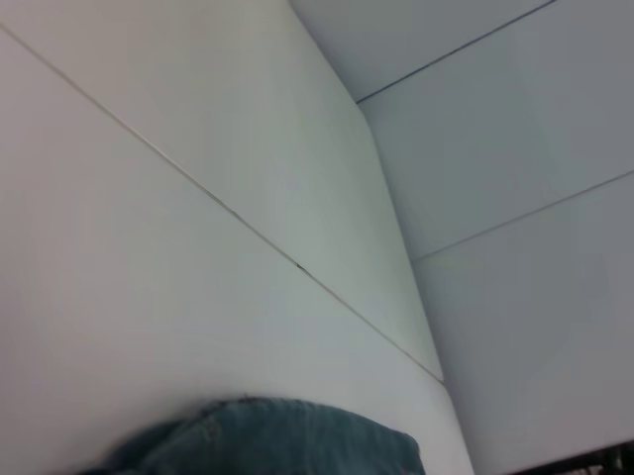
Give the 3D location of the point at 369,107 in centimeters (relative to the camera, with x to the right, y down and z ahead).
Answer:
(12.7, -29.0, 130.0)

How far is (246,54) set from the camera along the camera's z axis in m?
0.715

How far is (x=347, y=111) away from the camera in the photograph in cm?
115.1

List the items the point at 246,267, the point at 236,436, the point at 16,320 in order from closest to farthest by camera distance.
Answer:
the point at 16,320
the point at 236,436
the point at 246,267

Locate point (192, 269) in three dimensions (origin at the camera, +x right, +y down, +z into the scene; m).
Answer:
(-0.079, 0.019, 0.405)

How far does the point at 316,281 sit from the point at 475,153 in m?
0.631

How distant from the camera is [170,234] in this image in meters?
0.398

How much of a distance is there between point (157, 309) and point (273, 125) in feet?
1.282

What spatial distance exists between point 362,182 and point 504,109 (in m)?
0.340

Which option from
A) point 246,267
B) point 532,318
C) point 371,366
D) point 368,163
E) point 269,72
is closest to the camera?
point 246,267

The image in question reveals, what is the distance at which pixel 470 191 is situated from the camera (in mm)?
1103

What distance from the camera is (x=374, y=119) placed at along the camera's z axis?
1.281 meters

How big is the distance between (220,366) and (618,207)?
806mm

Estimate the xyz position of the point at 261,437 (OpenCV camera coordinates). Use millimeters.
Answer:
(-29, 118, 363)

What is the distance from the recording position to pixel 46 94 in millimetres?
341

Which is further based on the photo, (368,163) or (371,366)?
(368,163)

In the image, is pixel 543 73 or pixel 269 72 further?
pixel 543 73

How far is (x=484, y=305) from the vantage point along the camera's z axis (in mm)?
1005

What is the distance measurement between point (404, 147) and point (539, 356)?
48.9 centimetres

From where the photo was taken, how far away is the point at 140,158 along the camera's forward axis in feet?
1.317

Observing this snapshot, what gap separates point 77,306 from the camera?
11.63 inches

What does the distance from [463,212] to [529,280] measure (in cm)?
17.7

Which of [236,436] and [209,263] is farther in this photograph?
[209,263]
